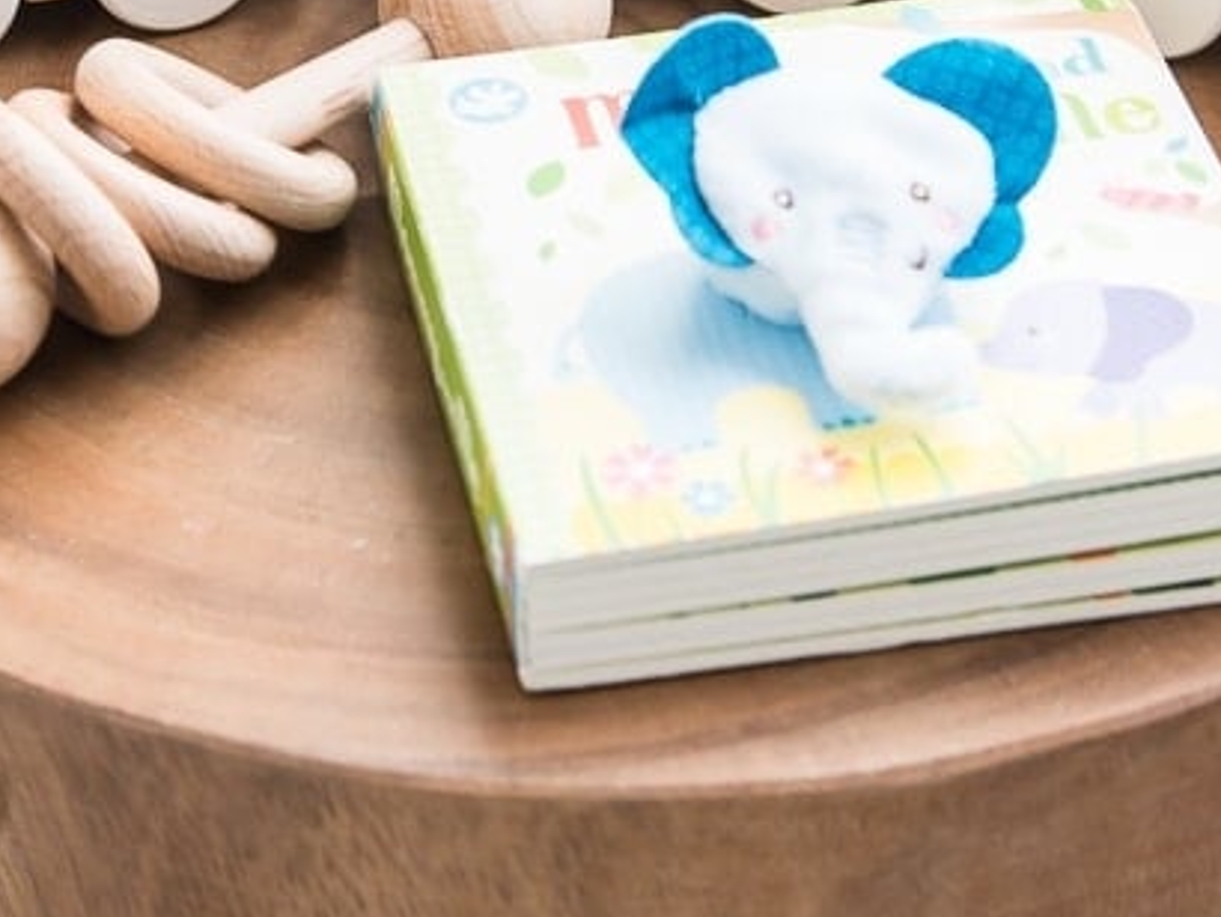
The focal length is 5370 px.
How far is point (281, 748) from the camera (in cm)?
83.0
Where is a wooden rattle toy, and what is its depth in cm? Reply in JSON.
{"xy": [159, 174], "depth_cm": 92.0}
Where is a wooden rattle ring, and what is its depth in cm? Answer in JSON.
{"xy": [206, 135], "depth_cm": 91.2}
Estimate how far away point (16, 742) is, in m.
0.84
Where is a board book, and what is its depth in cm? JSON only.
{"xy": [746, 430], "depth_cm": 84.8}
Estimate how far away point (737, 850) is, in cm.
82.8
